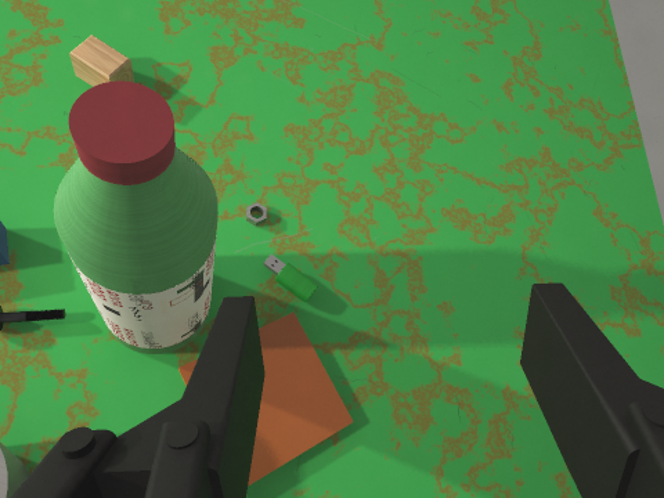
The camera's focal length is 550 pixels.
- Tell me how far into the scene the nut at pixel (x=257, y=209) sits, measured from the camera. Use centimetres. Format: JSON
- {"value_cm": 37.2}
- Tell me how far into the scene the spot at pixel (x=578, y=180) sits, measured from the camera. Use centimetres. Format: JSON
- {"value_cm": 45.2}
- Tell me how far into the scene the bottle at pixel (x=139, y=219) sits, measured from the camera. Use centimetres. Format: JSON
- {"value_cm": 19.0}
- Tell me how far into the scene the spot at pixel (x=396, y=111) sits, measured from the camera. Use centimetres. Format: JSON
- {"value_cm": 43.6}
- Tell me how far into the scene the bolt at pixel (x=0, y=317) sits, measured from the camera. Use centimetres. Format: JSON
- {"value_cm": 30.3}
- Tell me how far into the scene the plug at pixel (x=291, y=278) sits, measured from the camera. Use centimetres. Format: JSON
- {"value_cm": 34.9}
